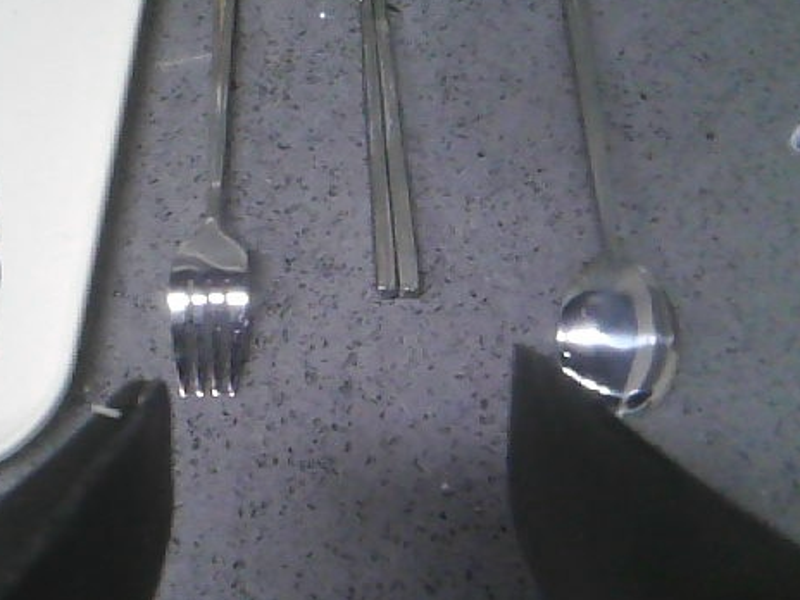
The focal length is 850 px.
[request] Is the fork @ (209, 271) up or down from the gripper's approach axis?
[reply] Shift down.
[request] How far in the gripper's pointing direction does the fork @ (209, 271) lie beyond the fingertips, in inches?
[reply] The fork @ (209, 271): 5.8in.
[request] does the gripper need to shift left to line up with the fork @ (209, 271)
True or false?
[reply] true
